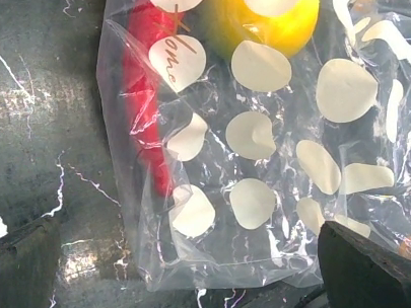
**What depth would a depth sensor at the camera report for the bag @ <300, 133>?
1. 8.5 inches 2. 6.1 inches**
1.

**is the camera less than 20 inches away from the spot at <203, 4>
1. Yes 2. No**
1.

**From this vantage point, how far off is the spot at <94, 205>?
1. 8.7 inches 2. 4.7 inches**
1.

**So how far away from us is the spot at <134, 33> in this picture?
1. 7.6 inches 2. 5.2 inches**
1.

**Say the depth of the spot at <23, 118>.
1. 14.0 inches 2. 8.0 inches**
2.

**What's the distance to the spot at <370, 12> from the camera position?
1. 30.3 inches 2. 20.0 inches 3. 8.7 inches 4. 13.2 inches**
3.

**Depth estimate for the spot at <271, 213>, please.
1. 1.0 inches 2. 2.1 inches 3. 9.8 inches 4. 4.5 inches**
3.

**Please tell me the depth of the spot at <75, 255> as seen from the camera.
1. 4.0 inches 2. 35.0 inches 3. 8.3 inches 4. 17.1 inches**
3.

